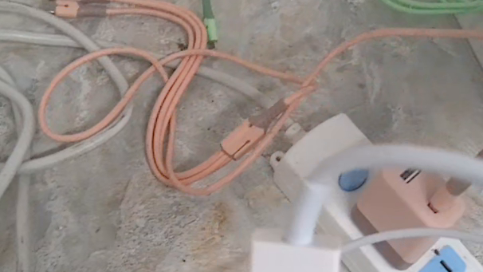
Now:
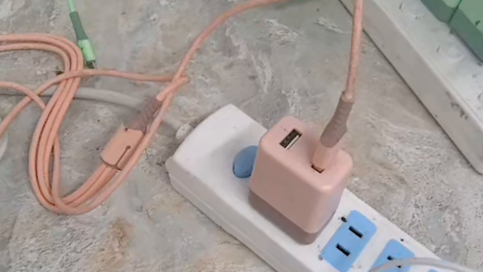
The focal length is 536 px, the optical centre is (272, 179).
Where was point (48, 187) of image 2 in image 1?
[162, 159]
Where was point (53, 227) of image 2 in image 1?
[162, 198]
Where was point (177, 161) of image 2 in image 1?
[287, 161]
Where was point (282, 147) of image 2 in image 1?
[401, 179]
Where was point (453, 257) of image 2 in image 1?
out of view
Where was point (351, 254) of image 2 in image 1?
out of view
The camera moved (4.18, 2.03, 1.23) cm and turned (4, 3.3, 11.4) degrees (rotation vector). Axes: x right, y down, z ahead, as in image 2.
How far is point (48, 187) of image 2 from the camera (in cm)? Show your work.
Match in image 1: (162, 159)
Lens distortion: small
Corrected for the turn = (162, 159) rotated by (-4, -3.3, -11.4) degrees = (131, 222)
Shift in x = 131 − 48 = 83 px
Pixels from centre = 131 − 272 = -141 px
Depth = (focal length × move right − pixels from centre × move ahead) ÷ shift = (536 × 4.18 − (-141) × 1.23) ÷ 83 = (2240.48 − (-173.43)) ÷ 83 = 2413.91 ÷ 83 = 29.1 cm
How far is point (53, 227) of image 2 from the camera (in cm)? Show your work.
Match in image 1: (162, 198)
Lens distortion: small
Corrected for the turn = (162, 198) rotated by (-4, -3.3, -11.4) degrees = (139, 261)
Shift in x = 139 − 53 = 86 px
Pixels from centre = 139 − 272 = -133 px
Depth = (focal length × move right − pixels from centre × move ahead) ÷ shift = (536 × 4.18 − (-133) × 1.23) ÷ 86 = (2240.48 − (-163.59)) ÷ 86 = 2404.07 ÷ 86 = 28.0 cm
